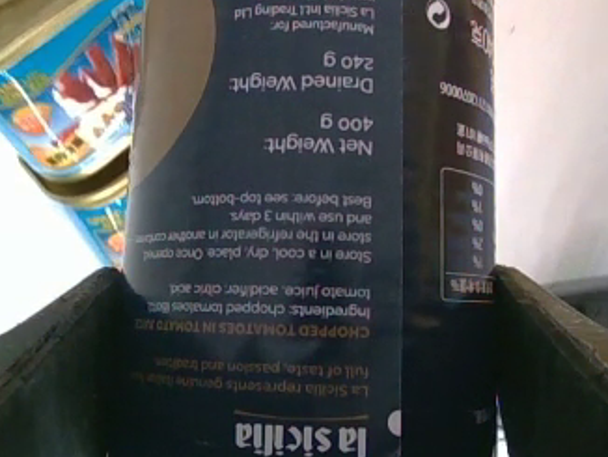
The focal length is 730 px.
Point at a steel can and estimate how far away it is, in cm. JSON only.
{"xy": [303, 377], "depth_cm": 10.5}
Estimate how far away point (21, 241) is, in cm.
27.3
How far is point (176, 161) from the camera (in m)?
0.12
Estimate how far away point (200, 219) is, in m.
0.11
